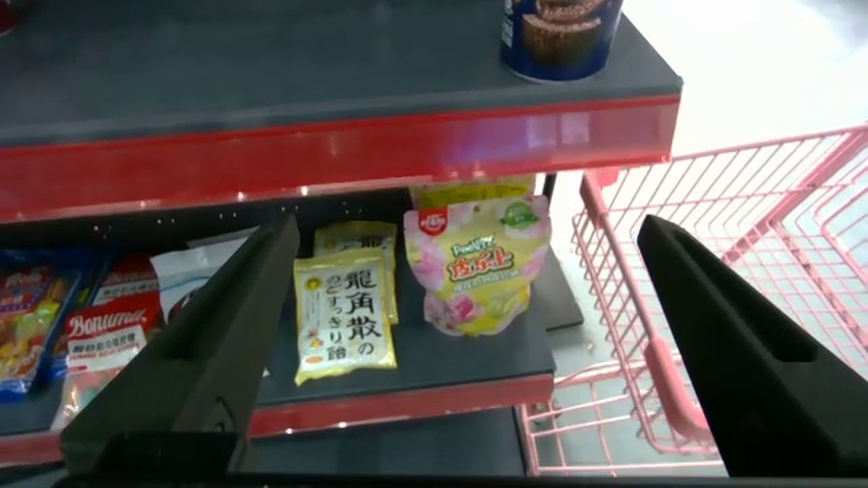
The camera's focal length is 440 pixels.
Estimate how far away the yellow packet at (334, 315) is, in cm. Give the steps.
True span ≈ 12.2 cm
Endpoints: (297, 320), (384, 310)
Span in pixels = √((384 − 297)² + (320 − 310)²) = 88 px
Distance from the camera = focal length × true span ÷ span in pixels = 440 × 12.2 ÷ 88 = 61.0 cm
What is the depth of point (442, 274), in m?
0.540
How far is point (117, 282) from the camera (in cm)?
66.0
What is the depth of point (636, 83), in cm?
25.9
